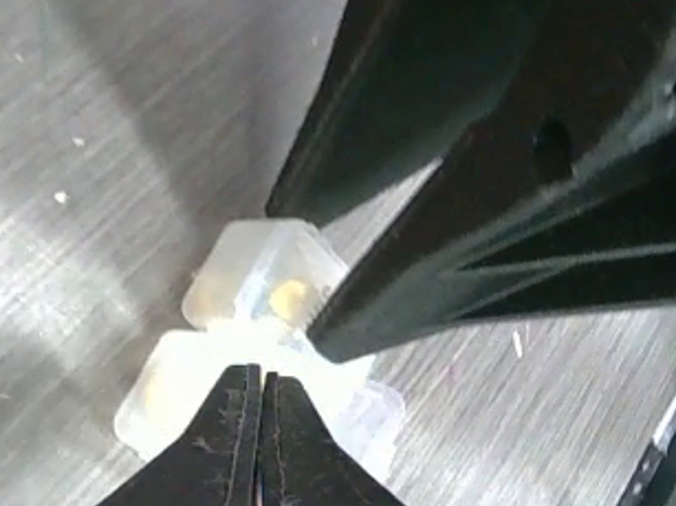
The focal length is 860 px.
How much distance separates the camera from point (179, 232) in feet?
0.603

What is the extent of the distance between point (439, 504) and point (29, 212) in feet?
0.496

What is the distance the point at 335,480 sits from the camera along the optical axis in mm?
93

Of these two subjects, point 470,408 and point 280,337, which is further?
point 470,408

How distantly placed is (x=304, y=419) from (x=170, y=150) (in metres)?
0.086

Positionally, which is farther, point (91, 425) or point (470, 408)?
point (470, 408)

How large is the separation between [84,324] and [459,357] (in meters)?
0.125

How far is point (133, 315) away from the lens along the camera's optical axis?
6.93 inches

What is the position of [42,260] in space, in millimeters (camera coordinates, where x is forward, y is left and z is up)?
(161, 57, -1)

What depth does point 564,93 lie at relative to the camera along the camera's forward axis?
0.360ft

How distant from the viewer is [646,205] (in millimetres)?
148

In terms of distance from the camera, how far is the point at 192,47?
18.5cm

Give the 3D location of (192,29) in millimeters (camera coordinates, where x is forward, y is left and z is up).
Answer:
(185, 31, 48)

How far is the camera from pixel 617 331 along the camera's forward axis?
32.6cm

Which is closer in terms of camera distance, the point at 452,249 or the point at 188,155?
the point at 452,249

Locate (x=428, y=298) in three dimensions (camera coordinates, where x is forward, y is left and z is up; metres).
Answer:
(0.162, -0.016, -0.008)

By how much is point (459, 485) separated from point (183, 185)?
13.2 cm

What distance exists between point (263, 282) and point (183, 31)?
57 mm

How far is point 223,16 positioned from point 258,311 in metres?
0.067

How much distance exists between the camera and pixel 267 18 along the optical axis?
0.201 m

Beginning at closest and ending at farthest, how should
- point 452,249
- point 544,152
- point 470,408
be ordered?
point 544,152 → point 452,249 → point 470,408

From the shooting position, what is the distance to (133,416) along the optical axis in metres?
0.173

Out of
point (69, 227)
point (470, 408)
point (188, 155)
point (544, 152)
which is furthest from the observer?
point (470, 408)
